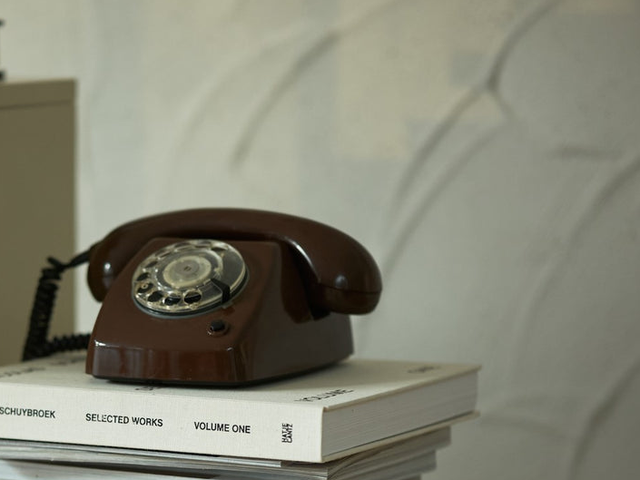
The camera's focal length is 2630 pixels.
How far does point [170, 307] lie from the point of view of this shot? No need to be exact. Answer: 1.8m
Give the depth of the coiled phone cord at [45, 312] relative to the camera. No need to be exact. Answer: 1.9m
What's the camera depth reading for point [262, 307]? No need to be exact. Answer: 1.8m
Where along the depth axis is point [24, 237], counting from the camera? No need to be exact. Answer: 2.0m
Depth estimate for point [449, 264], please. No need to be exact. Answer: 2.2m
